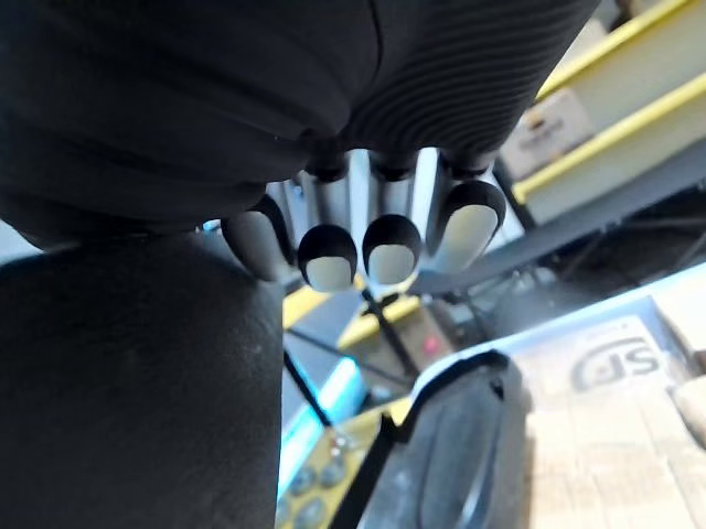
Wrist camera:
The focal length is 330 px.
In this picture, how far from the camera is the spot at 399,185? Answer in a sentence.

Seen from the camera, the spot at 399,185 lies at a depth of 11.0 centimetres.

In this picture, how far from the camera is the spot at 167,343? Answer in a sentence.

Seen from the camera, the spot at 167,343 lies at a depth of 7.2 centimetres.

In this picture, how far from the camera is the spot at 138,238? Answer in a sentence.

Seen from the camera, the spot at 138,238 lies at a depth of 7.7 centimetres.

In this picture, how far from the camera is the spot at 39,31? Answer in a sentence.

Seen from the camera, the spot at 39,31 lies at a depth of 3.7 centimetres.

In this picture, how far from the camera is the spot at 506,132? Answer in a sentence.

Seen from the camera, the spot at 506,132 lies at a depth of 7.7 centimetres.

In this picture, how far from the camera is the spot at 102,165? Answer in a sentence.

Seen from the camera, the spot at 102,165 lies at a depth of 5.5 centimetres.

